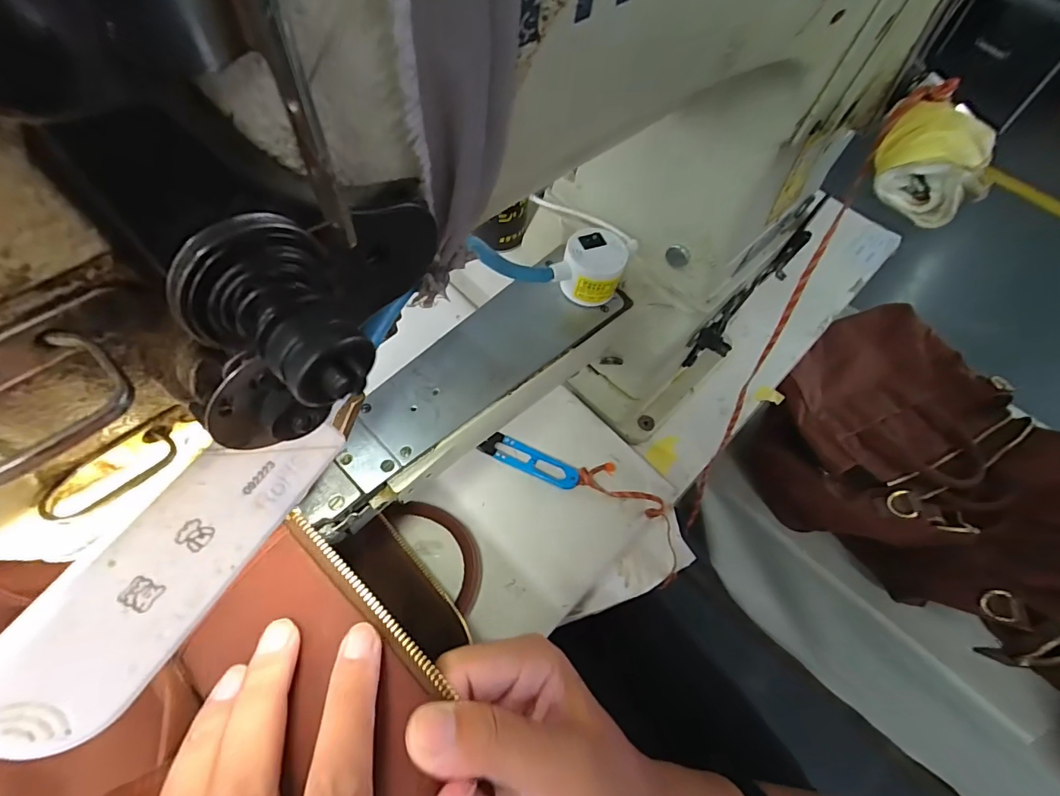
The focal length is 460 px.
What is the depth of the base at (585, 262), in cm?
28.0
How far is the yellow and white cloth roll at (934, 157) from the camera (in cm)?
18.7
